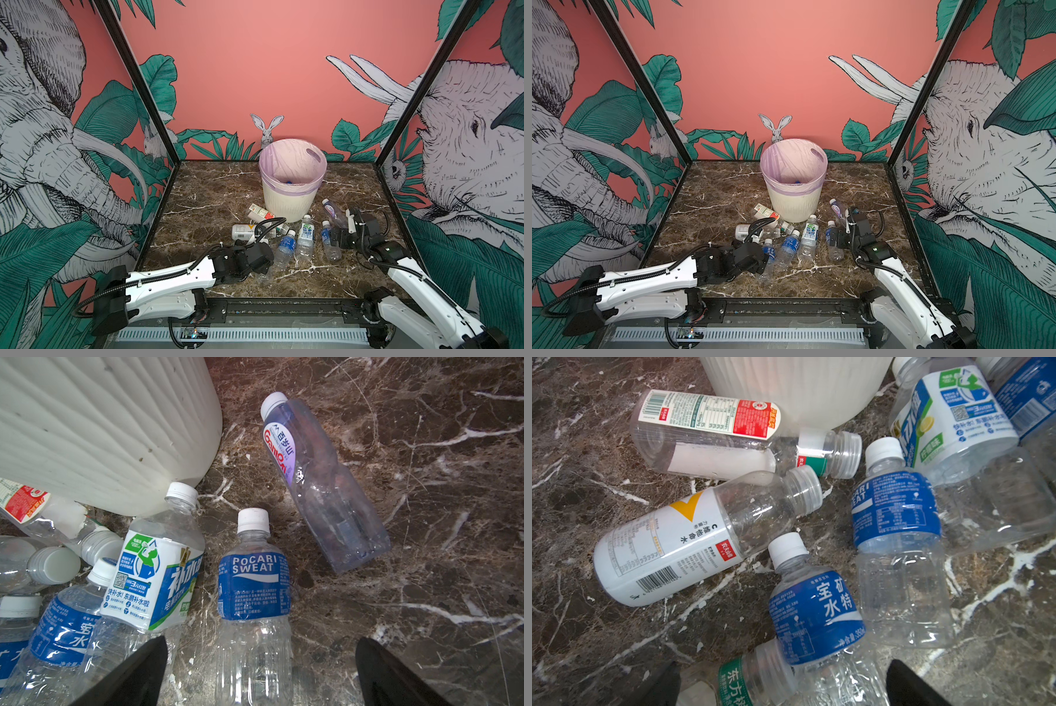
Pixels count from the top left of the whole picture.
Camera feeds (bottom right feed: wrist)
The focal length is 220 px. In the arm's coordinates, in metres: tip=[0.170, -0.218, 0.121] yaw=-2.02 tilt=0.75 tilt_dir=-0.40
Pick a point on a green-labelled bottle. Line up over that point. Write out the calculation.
Green-labelled bottle: pixel (741, 693)
Spot straight below the gripper: (783, 650)
Offset right in the image ≈ -0.029 m
Offset up in the image ≈ -0.025 m
Image right, in the arm's axes = (cos(yaw), sin(yaw)) = (cos(-2.02), sin(-2.02)) = (-0.434, -0.901)
Image up, in the arm's axes = (-sin(yaw), cos(yaw)) = (0.901, -0.434)
Move = offset right * image right + offset up * image up = -0.029 * (-0.434, -0.901) + (-0.025) * (0.901, -0.434) = (-0.010, 0.037) m
Goal = tip + move = (0.170, -0.218) + (-0.010, 0.037) = (0.160, -0.181) m
Distance to move = sqrt((-0.010)^2 + 0.037^2) = 0.038 m
Already lined up (within 0.02 m)? 0.038 >= 0.02, so no
